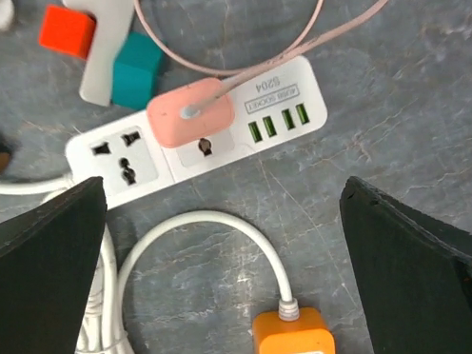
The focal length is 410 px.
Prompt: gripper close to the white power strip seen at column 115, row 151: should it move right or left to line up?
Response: left

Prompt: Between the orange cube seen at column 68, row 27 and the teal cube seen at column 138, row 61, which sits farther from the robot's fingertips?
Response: the orange cube

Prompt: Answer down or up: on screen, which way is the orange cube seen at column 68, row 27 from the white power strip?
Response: up

